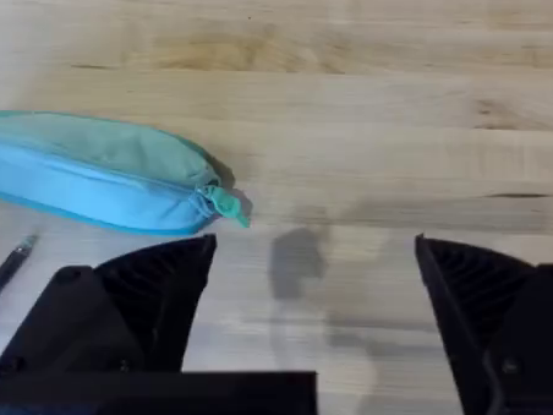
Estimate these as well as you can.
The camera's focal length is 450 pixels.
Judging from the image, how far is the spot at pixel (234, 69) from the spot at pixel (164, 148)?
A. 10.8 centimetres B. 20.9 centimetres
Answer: A
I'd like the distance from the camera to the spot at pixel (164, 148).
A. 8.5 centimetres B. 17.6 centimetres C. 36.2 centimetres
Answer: C
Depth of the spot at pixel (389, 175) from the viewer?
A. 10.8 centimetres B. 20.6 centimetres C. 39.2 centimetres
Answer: C
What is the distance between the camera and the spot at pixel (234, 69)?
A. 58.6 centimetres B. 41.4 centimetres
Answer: B
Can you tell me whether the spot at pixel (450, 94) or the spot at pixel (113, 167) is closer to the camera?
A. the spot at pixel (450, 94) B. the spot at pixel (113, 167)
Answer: B
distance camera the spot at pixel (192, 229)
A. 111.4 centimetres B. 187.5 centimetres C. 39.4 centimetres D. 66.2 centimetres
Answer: C
